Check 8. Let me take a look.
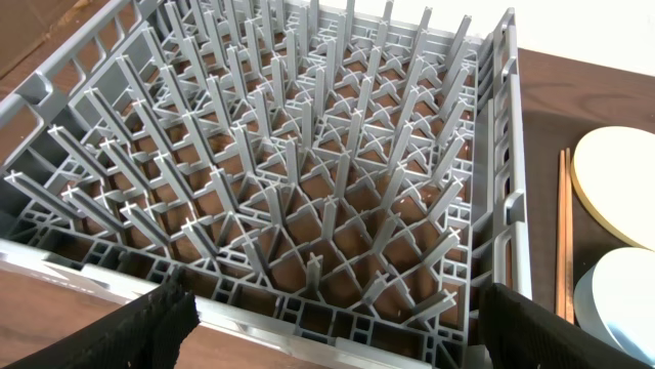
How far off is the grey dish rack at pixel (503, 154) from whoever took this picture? 0.345 meters.
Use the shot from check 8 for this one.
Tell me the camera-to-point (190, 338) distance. 0.304 meters.
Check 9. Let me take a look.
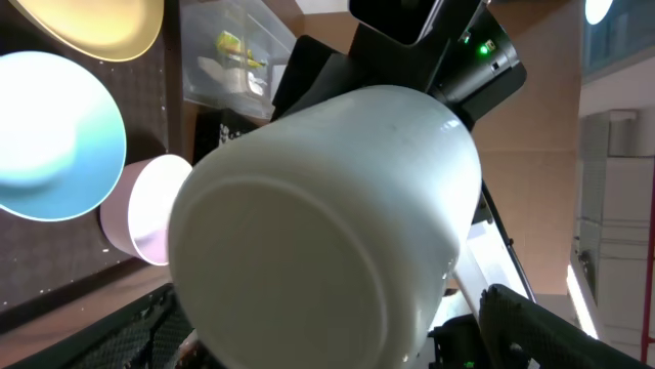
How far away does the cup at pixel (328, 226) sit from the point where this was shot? 0.057 meters.
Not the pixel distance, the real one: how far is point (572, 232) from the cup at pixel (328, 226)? 1.039 meters.
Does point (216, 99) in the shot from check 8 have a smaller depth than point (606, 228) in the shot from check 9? Yes.
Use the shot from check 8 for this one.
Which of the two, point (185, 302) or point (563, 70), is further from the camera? Point (563, 70).
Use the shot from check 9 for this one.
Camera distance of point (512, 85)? 0.237 meters.
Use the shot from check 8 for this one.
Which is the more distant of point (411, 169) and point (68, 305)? Point (411, 169).
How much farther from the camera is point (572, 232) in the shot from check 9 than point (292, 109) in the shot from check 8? 0.433 meters.
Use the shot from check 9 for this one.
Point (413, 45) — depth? 0.169 meters.
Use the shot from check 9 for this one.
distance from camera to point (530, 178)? 0.871 meters.
